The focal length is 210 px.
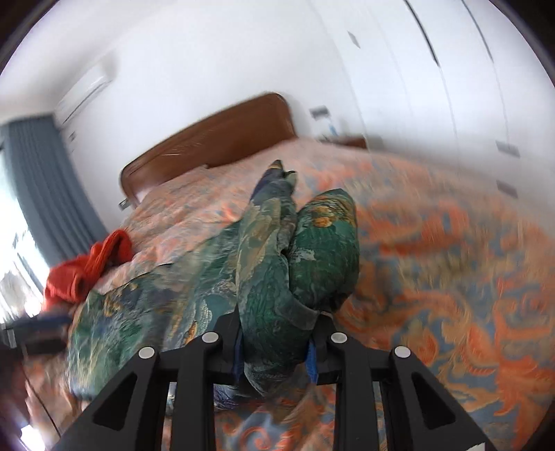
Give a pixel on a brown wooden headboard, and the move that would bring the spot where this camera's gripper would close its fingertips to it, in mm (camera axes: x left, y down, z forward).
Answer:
[222,139], offset (434, -881, 1507)

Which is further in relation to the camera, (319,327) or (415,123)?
(415,123)

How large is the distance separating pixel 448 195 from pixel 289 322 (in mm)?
354

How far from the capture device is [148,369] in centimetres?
5.3

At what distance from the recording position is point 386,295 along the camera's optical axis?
7.26 inches

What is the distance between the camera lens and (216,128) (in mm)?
1598

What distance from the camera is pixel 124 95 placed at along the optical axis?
136.3 cm

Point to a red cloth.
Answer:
(87, 267)

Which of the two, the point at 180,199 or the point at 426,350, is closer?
the point at 426,350

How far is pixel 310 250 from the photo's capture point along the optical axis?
0.298 ft

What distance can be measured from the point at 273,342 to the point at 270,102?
1.897 metres

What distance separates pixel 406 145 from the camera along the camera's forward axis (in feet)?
4.522

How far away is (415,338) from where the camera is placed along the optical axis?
5.41 inches

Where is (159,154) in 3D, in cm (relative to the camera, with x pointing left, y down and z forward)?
(103.4, -76.4, 162.6)

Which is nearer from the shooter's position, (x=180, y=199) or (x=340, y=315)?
(x=340, y=315)

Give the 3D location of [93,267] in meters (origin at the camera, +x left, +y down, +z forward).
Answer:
(0.693, 0.109, 0.600)

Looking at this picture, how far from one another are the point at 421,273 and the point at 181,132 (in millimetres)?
1958

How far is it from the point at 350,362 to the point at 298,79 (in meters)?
2.115

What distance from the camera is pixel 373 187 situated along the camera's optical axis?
1.210 ft
